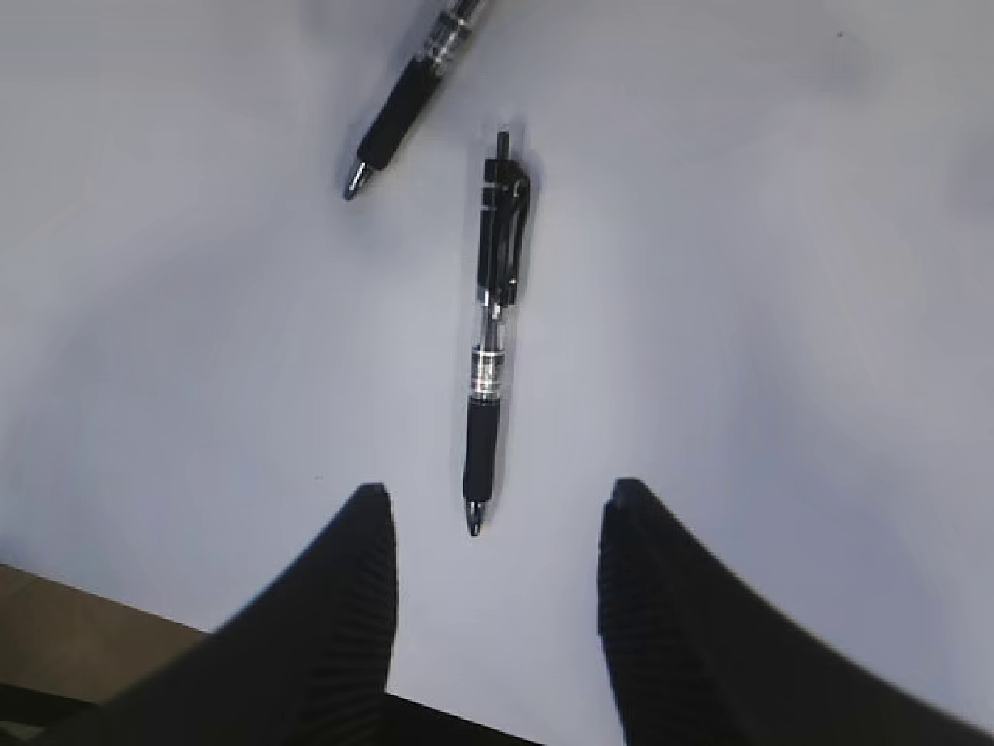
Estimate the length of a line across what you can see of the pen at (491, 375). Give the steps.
Actual size ≈ 14.3 cm
Opposite edges: (479, 532), (510, 148)
Size in the image = √((510 - 479)² + (532 - 148)²) = 385 px
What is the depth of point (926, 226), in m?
0.230
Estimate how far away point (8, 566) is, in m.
0.377
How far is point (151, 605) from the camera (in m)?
0.353
